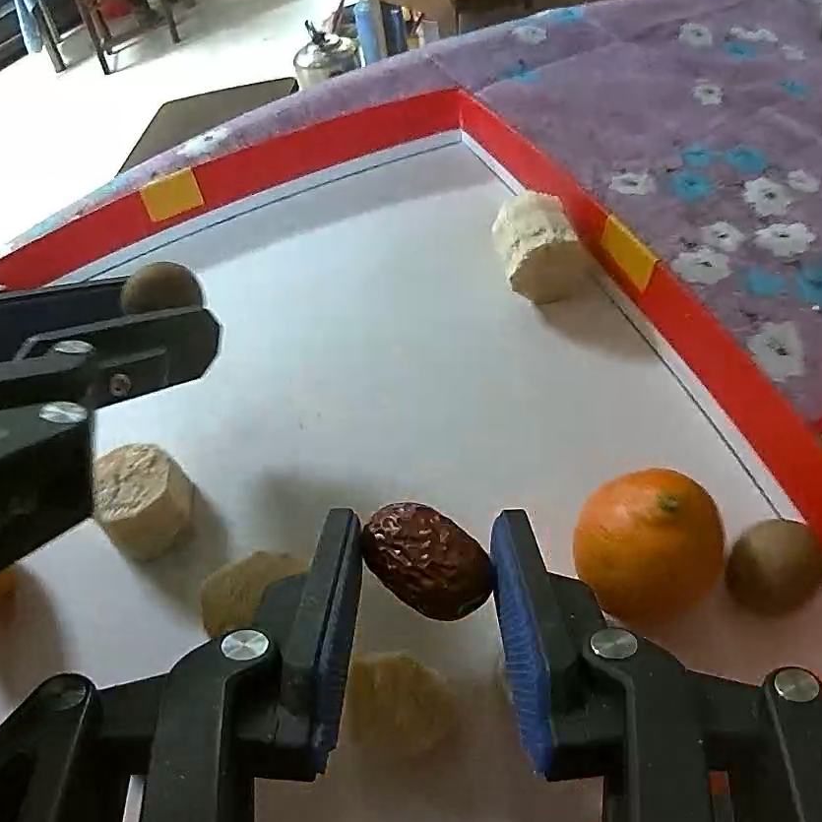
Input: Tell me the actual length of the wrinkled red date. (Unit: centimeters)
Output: It comes to about 2.8 cm.
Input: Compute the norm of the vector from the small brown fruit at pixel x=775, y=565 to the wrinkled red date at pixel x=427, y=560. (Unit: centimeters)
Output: It's about 7.8 cm.
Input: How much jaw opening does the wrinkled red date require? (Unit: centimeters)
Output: Roughly 1.9 cm.
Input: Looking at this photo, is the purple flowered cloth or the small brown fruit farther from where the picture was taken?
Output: The purple flowered cloth is more distant.
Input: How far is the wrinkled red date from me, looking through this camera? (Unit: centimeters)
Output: Approximately 11.1 cm.
